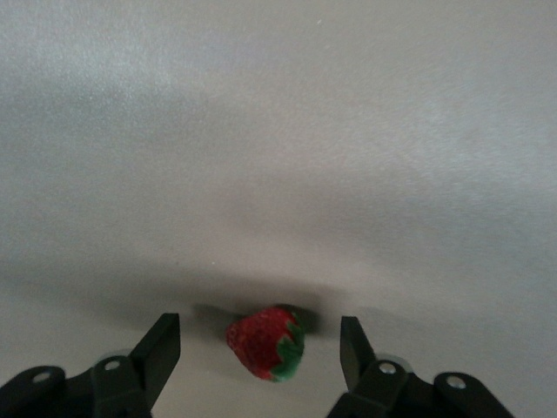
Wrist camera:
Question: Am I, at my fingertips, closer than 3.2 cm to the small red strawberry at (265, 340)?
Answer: Yes

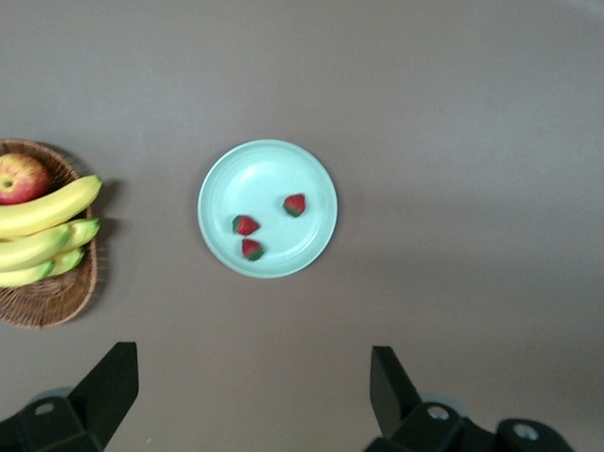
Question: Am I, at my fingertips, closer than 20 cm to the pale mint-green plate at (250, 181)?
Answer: No

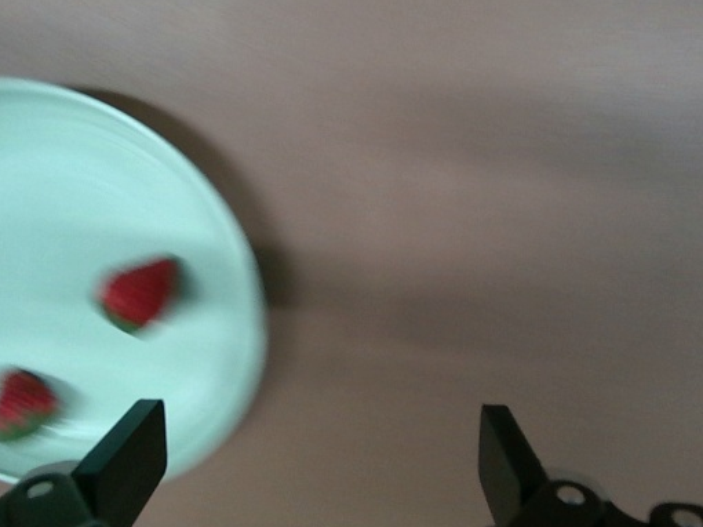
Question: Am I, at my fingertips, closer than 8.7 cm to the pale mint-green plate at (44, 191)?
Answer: No

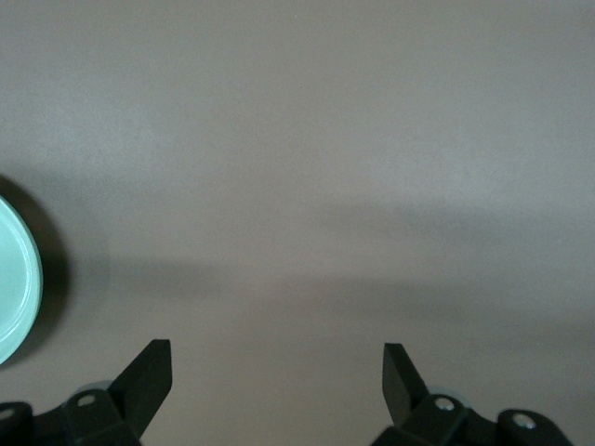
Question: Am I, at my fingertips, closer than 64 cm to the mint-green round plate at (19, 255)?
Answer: Yes

